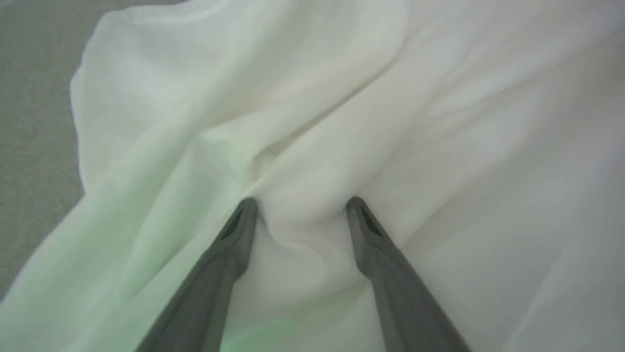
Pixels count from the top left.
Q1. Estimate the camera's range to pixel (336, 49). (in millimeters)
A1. Somewhere near 122 mm.

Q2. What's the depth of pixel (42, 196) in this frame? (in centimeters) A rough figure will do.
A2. Roughly 12 cm.

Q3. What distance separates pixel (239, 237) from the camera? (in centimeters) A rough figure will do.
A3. Maybe 8 cm.

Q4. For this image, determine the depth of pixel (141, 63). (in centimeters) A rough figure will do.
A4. The camera is 13 cm from pixel (141, 63).

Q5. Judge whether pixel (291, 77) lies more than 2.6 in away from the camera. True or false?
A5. True

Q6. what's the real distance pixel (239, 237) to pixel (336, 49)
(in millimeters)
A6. Estimated: 101 mm.

